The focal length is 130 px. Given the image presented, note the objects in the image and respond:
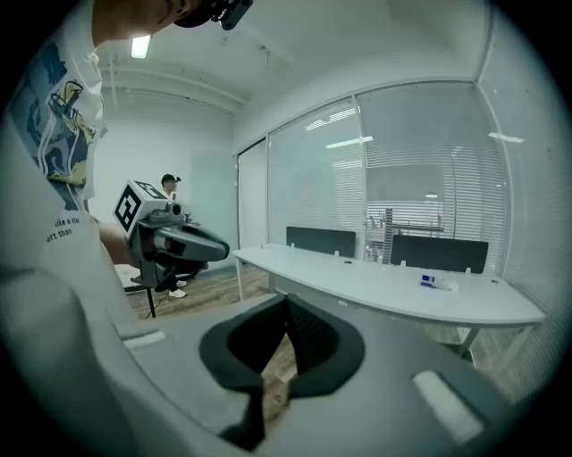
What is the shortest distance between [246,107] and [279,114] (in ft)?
3.972

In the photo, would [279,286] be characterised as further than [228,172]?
No

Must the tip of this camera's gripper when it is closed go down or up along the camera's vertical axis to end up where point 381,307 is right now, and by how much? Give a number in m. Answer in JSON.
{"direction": "down", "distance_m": 0.313}

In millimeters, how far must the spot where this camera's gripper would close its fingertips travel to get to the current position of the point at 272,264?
982

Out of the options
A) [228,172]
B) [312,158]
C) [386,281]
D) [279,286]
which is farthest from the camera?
[228,172]

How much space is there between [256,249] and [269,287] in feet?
2.820

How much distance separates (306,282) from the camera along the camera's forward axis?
2.532 ft

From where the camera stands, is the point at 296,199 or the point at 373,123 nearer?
the point at 373,123

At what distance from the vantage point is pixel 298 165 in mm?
1467

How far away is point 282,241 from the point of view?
1.702 meters

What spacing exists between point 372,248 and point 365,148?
2.847ft

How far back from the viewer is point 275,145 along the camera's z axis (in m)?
1.681

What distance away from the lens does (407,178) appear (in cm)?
79.8

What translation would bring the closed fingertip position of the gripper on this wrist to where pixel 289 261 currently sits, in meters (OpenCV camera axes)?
(0.029, 0.242, 1.002)

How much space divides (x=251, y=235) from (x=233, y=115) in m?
2.724

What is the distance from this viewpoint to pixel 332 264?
101.8cm

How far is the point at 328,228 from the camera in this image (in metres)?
1.289

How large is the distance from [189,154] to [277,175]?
5.842 feet

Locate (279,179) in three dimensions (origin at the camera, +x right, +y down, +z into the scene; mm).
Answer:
(-92, -604, 1673)

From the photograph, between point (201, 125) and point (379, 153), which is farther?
point (201, 125)

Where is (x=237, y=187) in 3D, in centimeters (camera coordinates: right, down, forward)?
(-94.5, -75.1, 245.4)

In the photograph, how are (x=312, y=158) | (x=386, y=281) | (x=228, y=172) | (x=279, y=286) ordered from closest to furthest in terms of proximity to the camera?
(x=386, y=281) < (x=312, y=158) < (x=279, y=286) < (x=228, y=172)

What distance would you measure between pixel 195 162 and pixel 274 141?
1.537m

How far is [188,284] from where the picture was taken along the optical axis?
1922mm

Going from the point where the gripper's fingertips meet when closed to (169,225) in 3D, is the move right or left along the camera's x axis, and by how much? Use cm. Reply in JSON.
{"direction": "left", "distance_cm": 17.0}

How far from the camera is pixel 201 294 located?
1700mm

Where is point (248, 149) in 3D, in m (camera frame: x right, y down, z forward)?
(-0.681, -1.372, 2.152)
